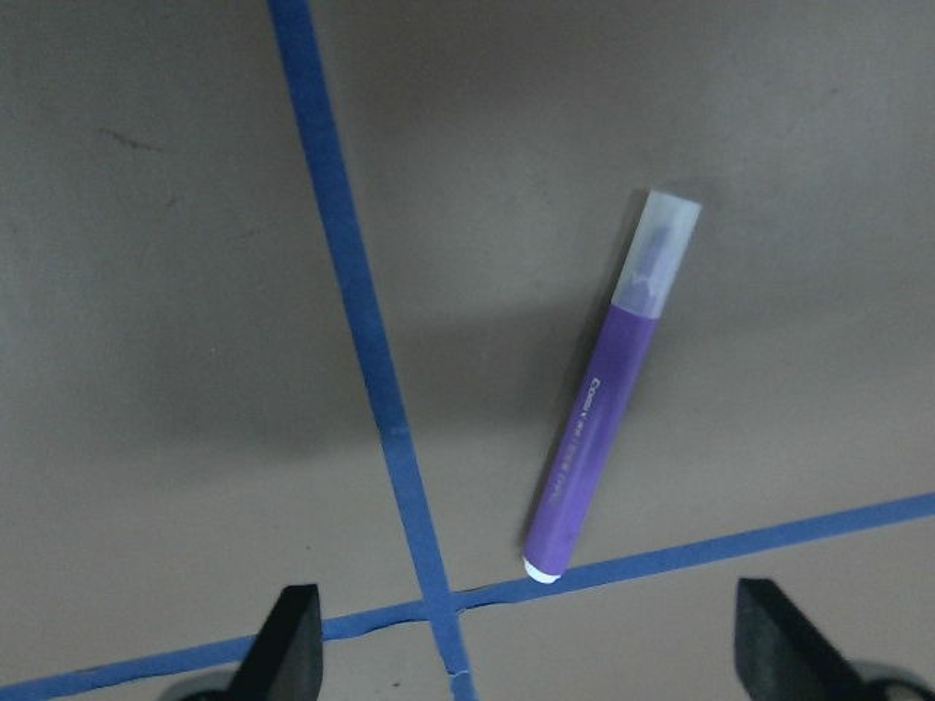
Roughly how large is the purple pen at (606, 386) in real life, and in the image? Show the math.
Actual size: about 13.3 cm
Edge pixels: (536, 580), (676, 197)
Size in the image = sqrt((676 - 536)^2 + (580 - 197)^2) = 408 px
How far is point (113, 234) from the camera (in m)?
0.186
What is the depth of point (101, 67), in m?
0.172
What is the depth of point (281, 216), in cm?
18.8
